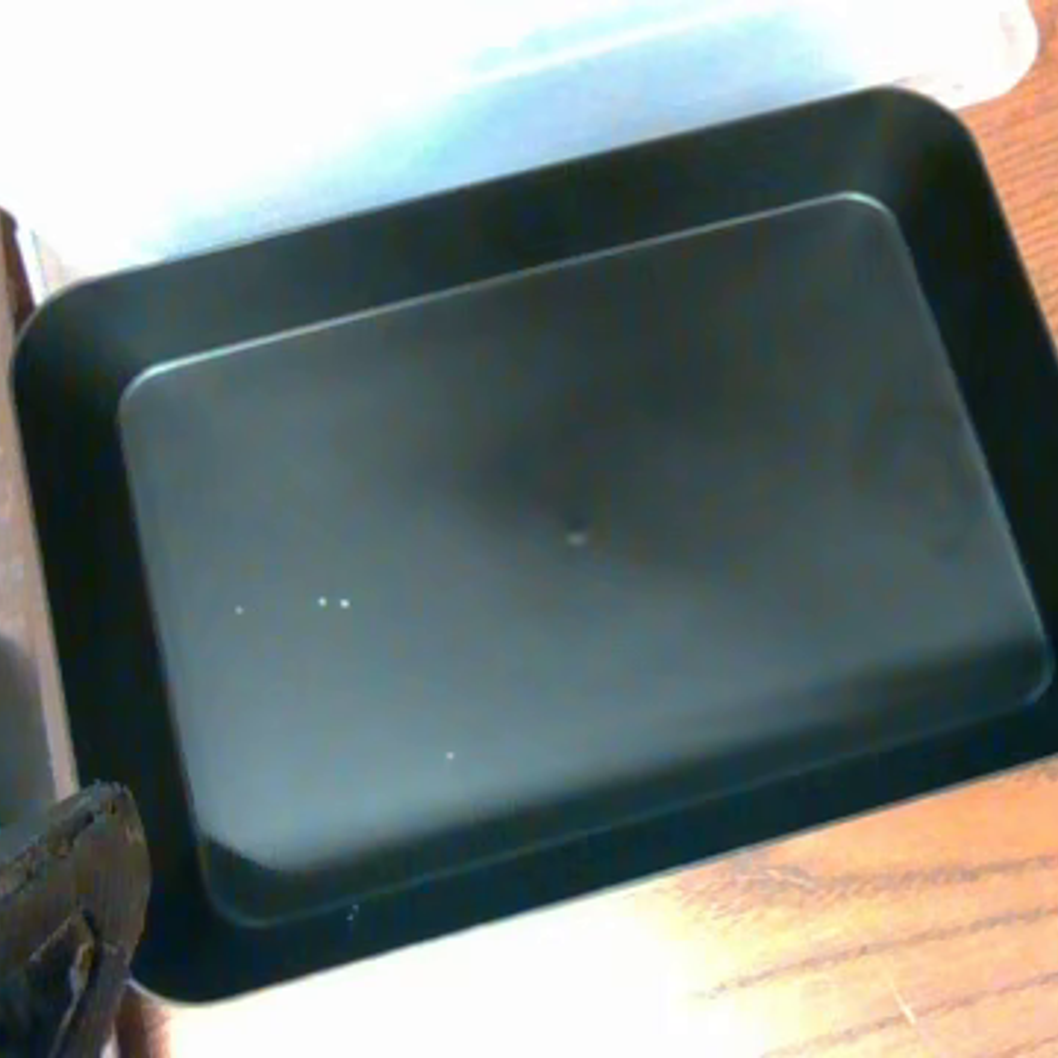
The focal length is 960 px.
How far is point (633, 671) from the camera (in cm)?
27.4
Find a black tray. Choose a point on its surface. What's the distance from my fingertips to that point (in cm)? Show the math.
Where the fingertips would meet: pixel (600, 874), depth ≈ 9.5 cm
Black tray: pixel (589, 556), depth ≈ 28.1 cm
Forward = object depth - fingertip depth = 28.1 - 9.5 = 18.6 cm
Right of the fingertips ≈ -0.4 cm
Down from the fingertips ≈ -2.5 cm
Total distance = sqrt(forward^2 + right^2 + down^2) = sqrt(18.6^2 + (-0.4)^2 + (-2.5)^2) = 18.8 cm
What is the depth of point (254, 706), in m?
0.27
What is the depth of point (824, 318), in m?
0.30
